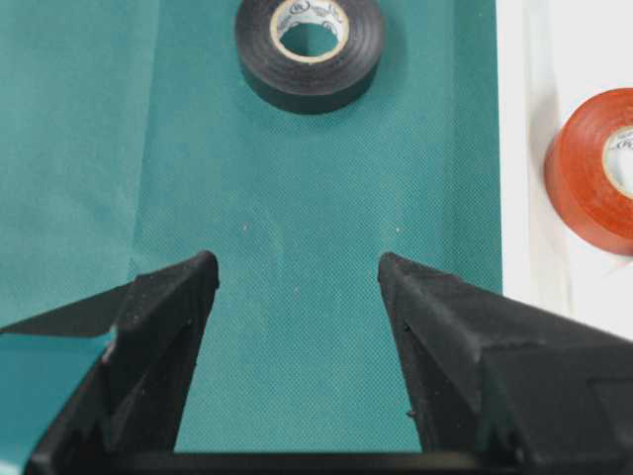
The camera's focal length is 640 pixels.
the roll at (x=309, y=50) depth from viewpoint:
32 cm.
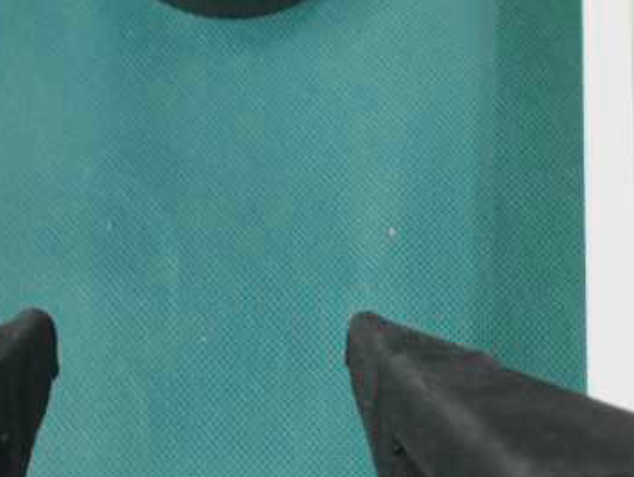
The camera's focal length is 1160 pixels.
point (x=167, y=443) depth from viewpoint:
27 cm.
